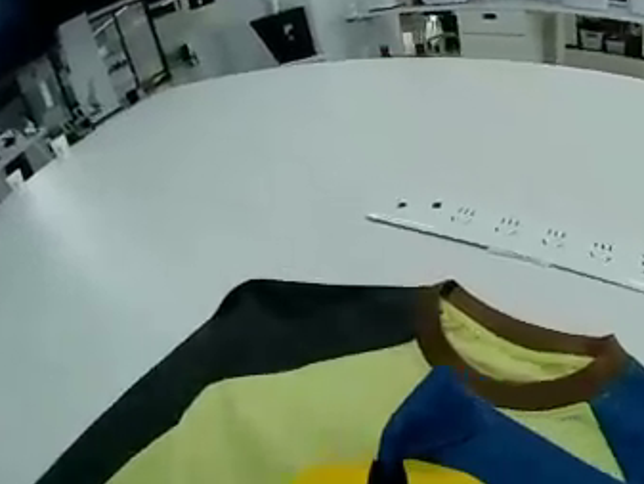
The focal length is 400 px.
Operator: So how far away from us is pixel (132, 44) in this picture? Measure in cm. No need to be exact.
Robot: 516 centimetres.
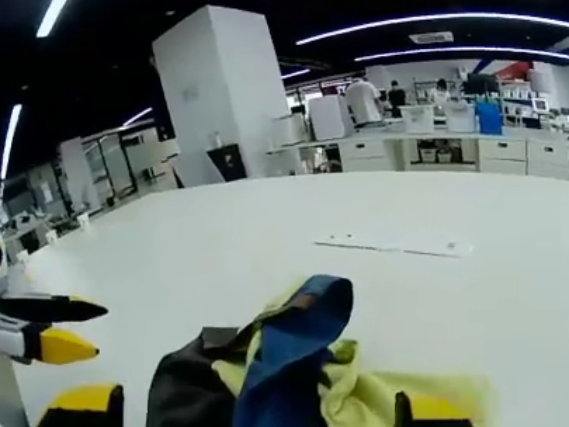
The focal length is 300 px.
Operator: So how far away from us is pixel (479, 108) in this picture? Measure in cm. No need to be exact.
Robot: 178 centimetres.
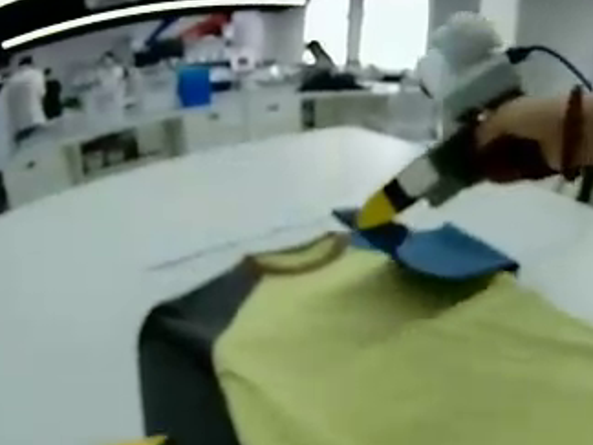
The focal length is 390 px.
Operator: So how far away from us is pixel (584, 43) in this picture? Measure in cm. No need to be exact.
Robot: 308 centimetres.
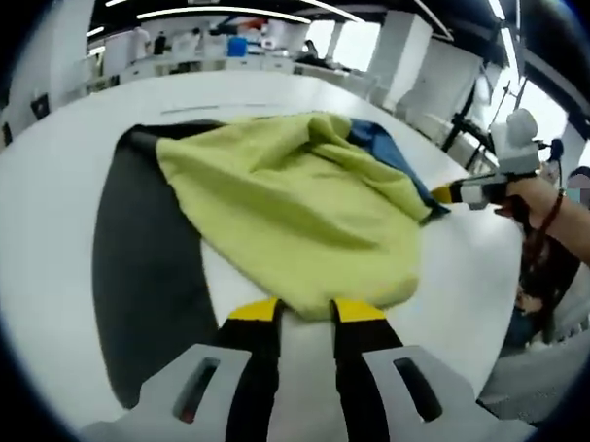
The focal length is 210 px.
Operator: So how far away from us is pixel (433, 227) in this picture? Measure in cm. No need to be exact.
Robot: 22 centimetres.
